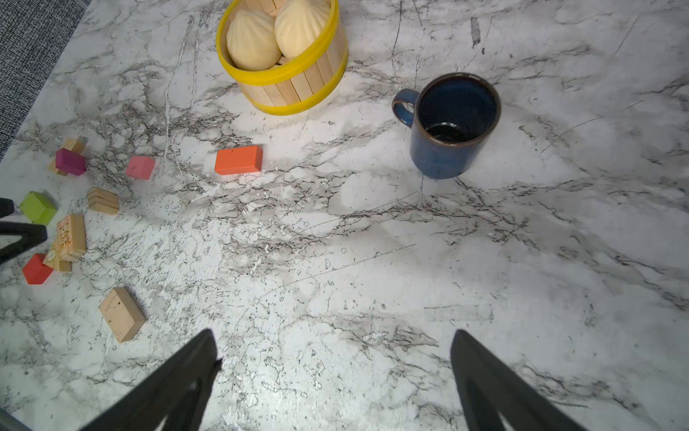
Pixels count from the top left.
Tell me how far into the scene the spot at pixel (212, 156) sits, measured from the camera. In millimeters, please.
344 millimeters.

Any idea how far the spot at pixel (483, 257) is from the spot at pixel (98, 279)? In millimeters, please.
482 millimeters.

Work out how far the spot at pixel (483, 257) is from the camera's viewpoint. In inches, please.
9.0 inches.

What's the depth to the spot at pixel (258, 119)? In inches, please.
13.5 inches.

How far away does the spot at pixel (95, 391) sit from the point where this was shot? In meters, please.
0.286 meters.

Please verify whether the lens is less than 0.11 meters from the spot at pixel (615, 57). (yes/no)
No.

